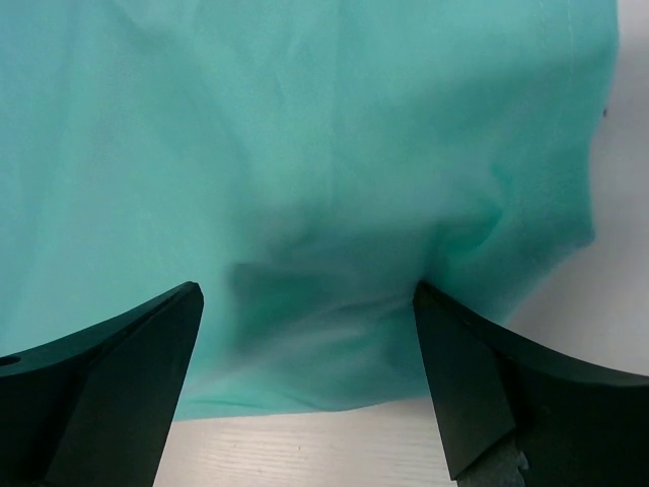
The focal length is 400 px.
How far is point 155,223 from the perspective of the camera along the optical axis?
0.175 metres

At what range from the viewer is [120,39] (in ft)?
0.478

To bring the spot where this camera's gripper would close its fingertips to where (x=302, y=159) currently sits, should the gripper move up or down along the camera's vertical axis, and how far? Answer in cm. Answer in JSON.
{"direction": "up", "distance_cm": 4.8}

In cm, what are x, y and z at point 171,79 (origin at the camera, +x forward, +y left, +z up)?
(14.7, 5.7, 6.3)

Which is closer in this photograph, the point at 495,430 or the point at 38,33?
the point at 495,430

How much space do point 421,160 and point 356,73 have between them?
0.114 ft

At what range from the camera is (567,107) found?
4.43 inches

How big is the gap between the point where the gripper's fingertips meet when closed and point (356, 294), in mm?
19

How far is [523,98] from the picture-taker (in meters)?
0.114

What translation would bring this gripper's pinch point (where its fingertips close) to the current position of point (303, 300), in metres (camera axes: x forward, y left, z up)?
(0.013, 0.002, -0.004)

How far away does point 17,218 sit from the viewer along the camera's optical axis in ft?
0.636

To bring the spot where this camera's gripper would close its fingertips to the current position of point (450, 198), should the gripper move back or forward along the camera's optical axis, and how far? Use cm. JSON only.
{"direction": "back", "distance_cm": 2.0}

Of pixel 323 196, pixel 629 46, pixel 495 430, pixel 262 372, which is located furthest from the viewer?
pixel 262 372

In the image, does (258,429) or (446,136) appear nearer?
(446,136)

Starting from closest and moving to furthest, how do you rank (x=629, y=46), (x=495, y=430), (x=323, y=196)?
1. (x=495, y=430)
2. (x=629, y=46)
3. (x=323, y=196)

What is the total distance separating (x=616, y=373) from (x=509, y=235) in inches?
2.54

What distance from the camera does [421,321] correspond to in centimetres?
14.3

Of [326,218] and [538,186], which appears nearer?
[538,186]

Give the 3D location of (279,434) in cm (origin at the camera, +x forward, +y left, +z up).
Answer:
(20.4, 2.4, -9.6)

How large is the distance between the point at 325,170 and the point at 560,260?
8.4 centimetres

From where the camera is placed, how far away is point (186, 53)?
141 millimetres

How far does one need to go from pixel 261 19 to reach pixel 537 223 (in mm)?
111

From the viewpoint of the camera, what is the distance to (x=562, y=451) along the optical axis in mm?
62

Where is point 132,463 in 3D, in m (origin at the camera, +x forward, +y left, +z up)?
(0.097, 0.048, -0.053)

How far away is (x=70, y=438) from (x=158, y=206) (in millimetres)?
114

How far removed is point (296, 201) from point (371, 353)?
71 mm

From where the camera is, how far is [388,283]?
0.150 metres
